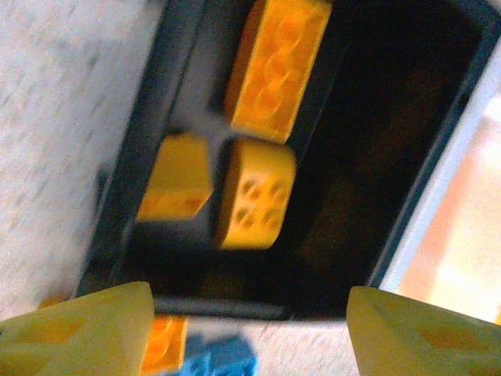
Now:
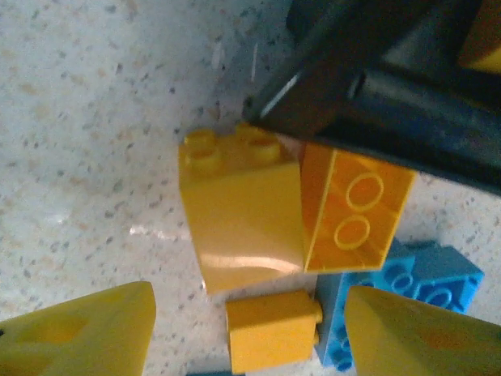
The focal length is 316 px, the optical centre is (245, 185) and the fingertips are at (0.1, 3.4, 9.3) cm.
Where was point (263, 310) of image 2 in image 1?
out of view
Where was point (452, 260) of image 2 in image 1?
[239, 349]
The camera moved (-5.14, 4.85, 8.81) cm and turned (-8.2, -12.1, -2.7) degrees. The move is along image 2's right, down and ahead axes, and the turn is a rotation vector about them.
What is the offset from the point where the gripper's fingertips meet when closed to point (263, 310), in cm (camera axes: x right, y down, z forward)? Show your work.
Same point in image 1: out of view, so can't triangulate
Estimated depth ≈ 13.8 cm
Right of the camera = (x - centre x) · depth / focal length = (263 - 245) · 13.8 / 316 = 0.8 cm
Down from the camera = (y - centre y) · depth / focal length = (310 - 185) · 13.8 / 316 = 5.5 cm
From the fingertips = (right, down, depth) - fingertips = (0.8, 5.5, 13.8) - (0.1, 3.4, 9.3) = (0.7, 2.1, 4.5) cm
Is that point where the fingertips would close? no
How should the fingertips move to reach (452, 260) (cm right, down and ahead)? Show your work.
Same point in image 1: (239, 349)
Lens distortion: small
Corrected for the turn = (239, 349) rotated by (8.2, 12.1, 2.7) degrees = (298, 298)
Parallax in x = 298 - 452 = -154 px
Pixels from centre = 298 - 245 = 53 px
Depth = (focal length · move right - pixels from centre · move ahead) / parallax = (316 · (-5.14) - 53 · 8.81) / (-154) = (-1624.24 - 466.93) / (-154) = -2091.17 / (-154) = 13.6 cm
Right of the camera ≈ 9.1 cm
Down from the camera ≈ 3.3 cm
From the fingertips = (right, down, depth) - fingertips = (9.1, 3.3, 13.6) - (0.1, 3.4, 9.3) = (9.0, -0.1, 4.3) cm
Is that point where the fingertips would close? no
